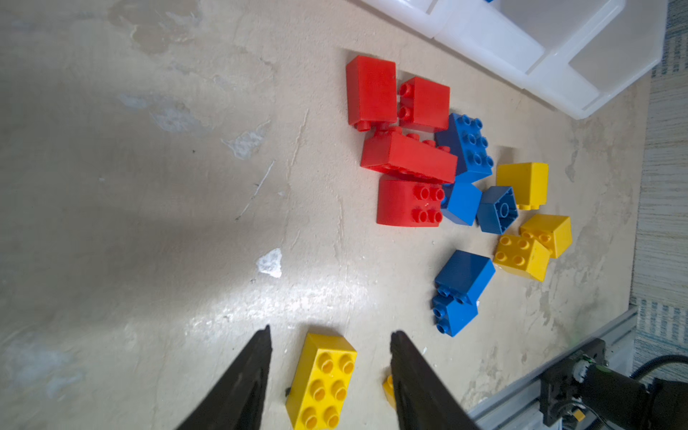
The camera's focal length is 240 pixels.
### In terms of the image's left and right, which way does the red studded plastic brick at pixel (x=409, y=200) go to reach the white plastic bin at pixel (x=572, y=49)? Return JSON.
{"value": "right"}

### Which vertical direction in the frame gets the white plastic bin at pixel (x=572, y=49) over to the red studded plastic brick at pixel (x=409, y=200)? Return JSON.
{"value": "down"}

